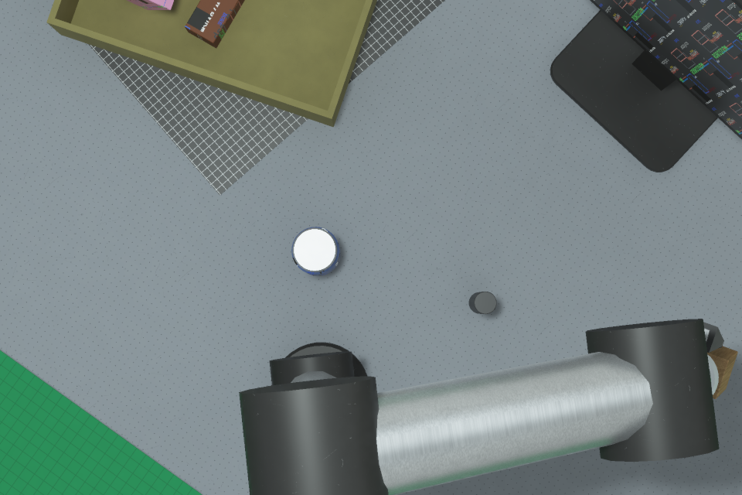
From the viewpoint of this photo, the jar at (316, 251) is 1.59 m away.
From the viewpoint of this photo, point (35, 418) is 2.43 m away.
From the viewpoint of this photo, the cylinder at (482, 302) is 1.60 m away.
